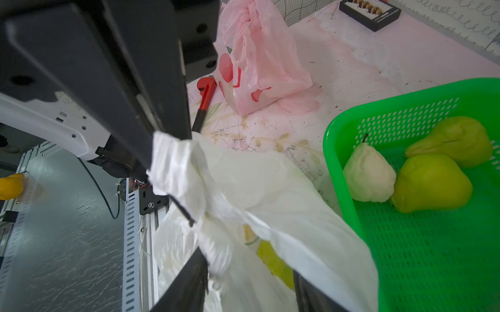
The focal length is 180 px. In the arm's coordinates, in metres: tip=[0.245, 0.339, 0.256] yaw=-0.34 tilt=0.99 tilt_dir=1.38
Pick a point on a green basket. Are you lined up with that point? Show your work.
Green basket: pixel (436, 250)
Where the gripper would land if it went straight down: (248, 252)
Error right in the image ≈ 0.219 m
Error up in the image ≈ 0.005 m
Image right, in the arm's axes = (cos(yaw), sin(yaw)) = (cos(-0.34), sin(-0.34)) = (0.943, -0.333)
Image up, in the arm's axes = (-sin(yaw), cos(yaw)) = (0.333, 0.943)
Move = error right * image right + error up * image up = 0.219 * (0.943, -0.333) + 0.005 * (0.333, 0.943) = (0.208, -0.068) m
New position = tip + move = (0.245, 0.339) + (0.208, -0.068) = (0.453, 0.271) m
Length of the move = sqrt(0.208^2 + (-0.068)^2) = 0.219 m
Lined up (within 0.02 m)? 0.219 >= 0.02, so no
